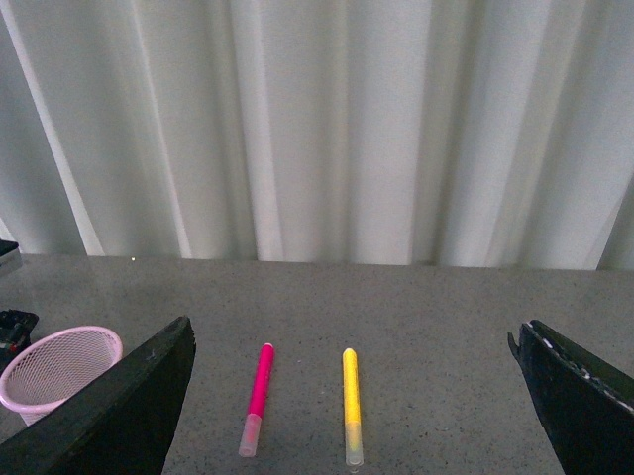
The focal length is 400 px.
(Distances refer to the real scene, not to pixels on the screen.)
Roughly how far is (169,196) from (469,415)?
49.9cm

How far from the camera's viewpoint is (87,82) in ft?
1.76

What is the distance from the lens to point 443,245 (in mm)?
674

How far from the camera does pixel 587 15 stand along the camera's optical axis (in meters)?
0.48

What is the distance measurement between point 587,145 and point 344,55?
0.36 meters

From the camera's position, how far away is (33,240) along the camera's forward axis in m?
0.67

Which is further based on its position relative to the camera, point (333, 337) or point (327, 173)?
point (327, 173)

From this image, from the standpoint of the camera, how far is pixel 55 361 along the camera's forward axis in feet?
1.17

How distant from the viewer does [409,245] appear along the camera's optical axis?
2.079 ft

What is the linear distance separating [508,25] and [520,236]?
1.099 ft

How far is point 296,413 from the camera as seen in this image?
401mm

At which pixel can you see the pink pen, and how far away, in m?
(258, 391), 0.413 m

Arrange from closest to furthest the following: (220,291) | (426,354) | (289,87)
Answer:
1. (426,354)
2. (289,87)
3. (220,291)

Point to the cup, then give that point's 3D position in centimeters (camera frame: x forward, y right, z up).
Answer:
(54, 360), at (35.5, -23.8, -10.8)

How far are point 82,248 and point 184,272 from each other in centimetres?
20.8

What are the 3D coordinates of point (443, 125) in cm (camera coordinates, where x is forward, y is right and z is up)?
(56.4, 18.1, 16.8)

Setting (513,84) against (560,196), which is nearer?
(513,84)

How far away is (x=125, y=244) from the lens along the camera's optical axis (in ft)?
2.24

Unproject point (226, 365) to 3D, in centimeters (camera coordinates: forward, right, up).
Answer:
(45.8, -10.6, -14.4)
